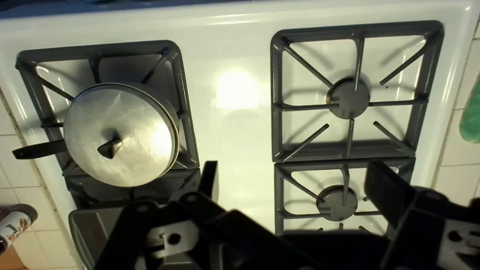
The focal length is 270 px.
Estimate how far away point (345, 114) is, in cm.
47.4
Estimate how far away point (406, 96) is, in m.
0.475
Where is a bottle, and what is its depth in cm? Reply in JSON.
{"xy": [17, 225], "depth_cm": 51.9}
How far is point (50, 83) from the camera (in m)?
0.435
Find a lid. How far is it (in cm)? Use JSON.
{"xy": [131, 153], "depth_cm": 39.7}
